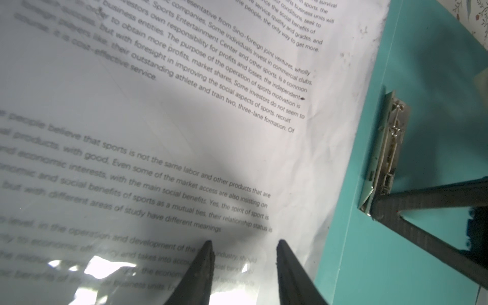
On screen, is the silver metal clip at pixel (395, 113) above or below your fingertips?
Above
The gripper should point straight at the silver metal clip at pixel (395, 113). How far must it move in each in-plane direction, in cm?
13.0 cm to the right, then 5.0 cm up
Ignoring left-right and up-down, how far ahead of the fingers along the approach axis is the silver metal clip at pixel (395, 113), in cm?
About 8.0 cm
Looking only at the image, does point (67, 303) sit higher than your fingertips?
No
